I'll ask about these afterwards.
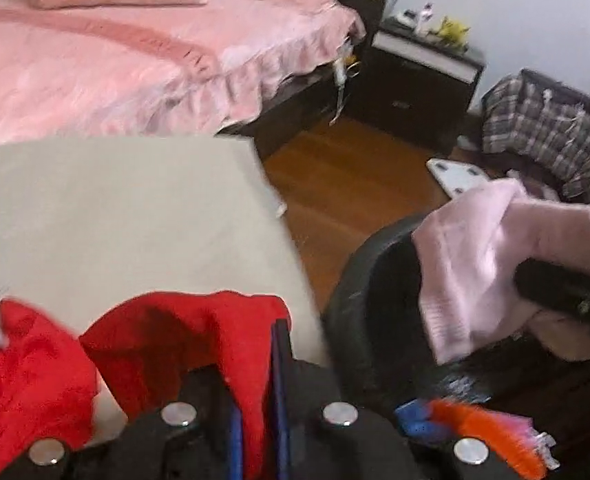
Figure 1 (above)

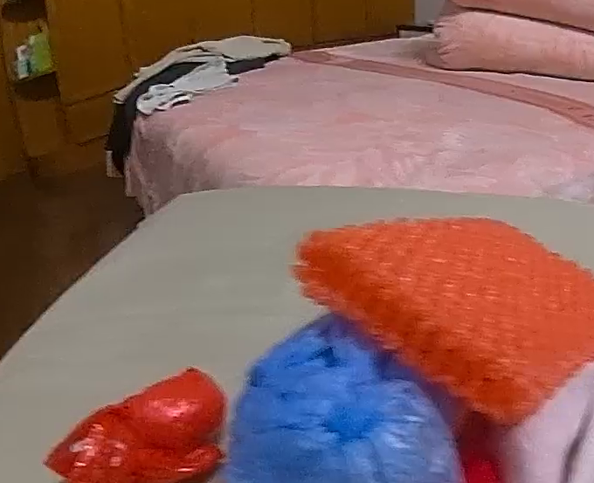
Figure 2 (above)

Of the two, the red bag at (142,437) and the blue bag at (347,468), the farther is the red bag.
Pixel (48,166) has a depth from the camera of 301.4 centimetres.
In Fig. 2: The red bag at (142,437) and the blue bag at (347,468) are 12.1 centimetres apart.
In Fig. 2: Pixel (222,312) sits 35.9 centimetres from the camera.
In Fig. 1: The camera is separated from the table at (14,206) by 31.5 centimetres.
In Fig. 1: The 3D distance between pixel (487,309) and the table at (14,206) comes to 36.6 centimetres.
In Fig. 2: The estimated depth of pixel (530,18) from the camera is 126.9 centimetres.
